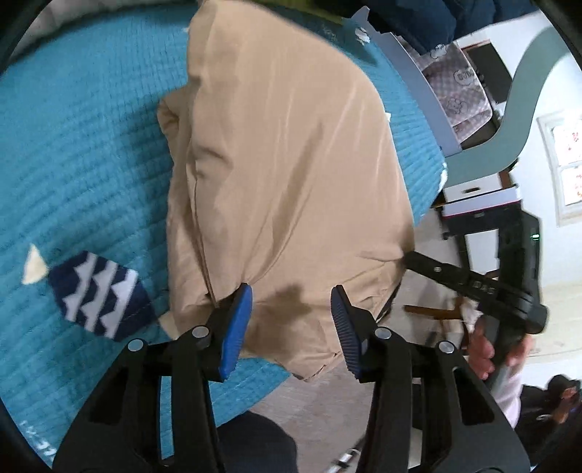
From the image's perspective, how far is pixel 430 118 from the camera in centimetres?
60.6

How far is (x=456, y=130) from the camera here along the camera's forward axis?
602 millimetres

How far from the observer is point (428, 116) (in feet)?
1.986

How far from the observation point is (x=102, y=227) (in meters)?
0.151

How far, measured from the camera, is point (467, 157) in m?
0.536

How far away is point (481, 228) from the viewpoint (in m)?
1.080

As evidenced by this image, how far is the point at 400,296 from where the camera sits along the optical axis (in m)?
1.171

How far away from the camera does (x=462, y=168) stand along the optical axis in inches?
22.18

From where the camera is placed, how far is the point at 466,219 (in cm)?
114.8
